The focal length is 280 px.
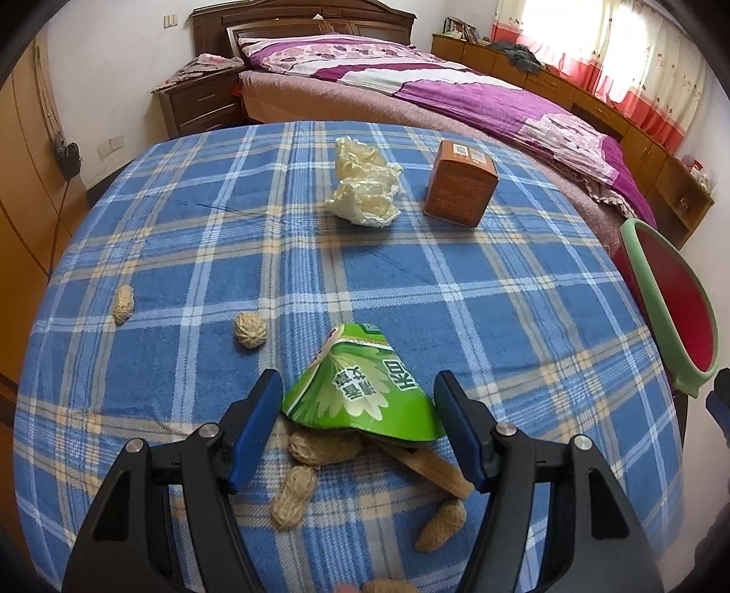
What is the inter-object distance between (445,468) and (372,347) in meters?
0.062

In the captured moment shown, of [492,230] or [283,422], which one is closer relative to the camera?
[283,422]

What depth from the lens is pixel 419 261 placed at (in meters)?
0.176

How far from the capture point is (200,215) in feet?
0.614

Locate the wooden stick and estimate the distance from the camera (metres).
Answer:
(434,465), 0.099 metres

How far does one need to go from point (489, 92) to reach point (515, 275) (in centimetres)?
131.6

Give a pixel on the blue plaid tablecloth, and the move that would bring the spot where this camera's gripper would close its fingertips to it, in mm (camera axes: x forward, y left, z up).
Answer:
(479,292), offset (36, -75, 41)

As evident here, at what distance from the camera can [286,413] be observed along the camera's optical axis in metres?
0.110

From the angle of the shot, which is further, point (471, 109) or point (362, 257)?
point (471, 109)

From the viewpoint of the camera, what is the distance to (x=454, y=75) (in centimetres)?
111.6

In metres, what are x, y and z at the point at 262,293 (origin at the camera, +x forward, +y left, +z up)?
(0.152, 0.056, 0.005)

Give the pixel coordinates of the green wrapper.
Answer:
[361,392]

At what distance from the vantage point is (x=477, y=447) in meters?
0.069

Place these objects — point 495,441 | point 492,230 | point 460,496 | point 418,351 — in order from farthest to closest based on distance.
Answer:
point 492,230, point 418,351, point 460,496, point 495,441

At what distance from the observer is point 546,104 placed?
1100 mm

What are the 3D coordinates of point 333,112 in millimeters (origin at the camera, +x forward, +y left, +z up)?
(858, 102, 696)

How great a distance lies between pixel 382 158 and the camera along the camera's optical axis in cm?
19.1

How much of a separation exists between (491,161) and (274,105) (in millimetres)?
1287

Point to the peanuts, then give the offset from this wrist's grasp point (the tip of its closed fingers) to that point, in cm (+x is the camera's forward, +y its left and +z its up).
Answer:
(324,447), offset (-3.2, 1.4, -2.2)

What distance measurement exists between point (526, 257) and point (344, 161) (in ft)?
0.511

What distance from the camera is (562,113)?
1045mm
